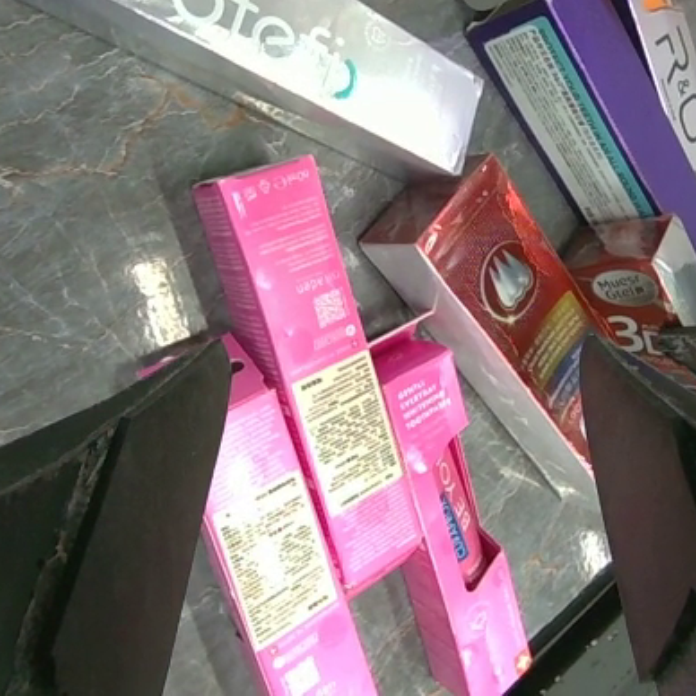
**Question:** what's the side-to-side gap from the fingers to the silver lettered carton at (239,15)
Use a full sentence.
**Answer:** I need to move sideways to line up with the silver lettered carton at (239,15), and the move is 0.054 m to the left.

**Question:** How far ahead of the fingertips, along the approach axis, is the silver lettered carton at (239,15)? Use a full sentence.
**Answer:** The remaining forward travel before the fingers are even with the silver lettered carton at (239,15) is 0.127 m.

